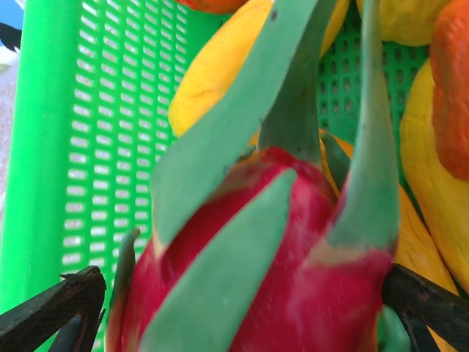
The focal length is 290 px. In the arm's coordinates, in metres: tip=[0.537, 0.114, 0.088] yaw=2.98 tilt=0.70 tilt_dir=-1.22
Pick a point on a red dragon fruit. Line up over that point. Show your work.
Red dragon fruit: at (279, 257)
Going straight down, the gripper lands at: (243, 281)
Error right in the image ≈ 0.019 m
Error up in the image ≈ 0.011 m
Image right, in the arm's axes = (cos(yaw), sin(yaw)) = (cos(2.98), sin(2.98)) = (-0.987, 0.161)
Image up, in the arm's axes = (-sin(yaw), cos(yaw)) = (-0.161, -0.987)
Move = error right × image right + error up × image up = 0.019 × (-0.987, 0.161) + 0.011 × (-0.161, -0.987) = (-0.021, -0.008) m
New position = tip + move = (0.537, 0.114) + (-0.021, -0.008) = (0.516, 0.106) m
Length of the move = √((-0.021)² + (-0.008)²) = 0.022 m
Lined up to begin with (within 0.02 m)? 0.022 ≥ 0.02, so no
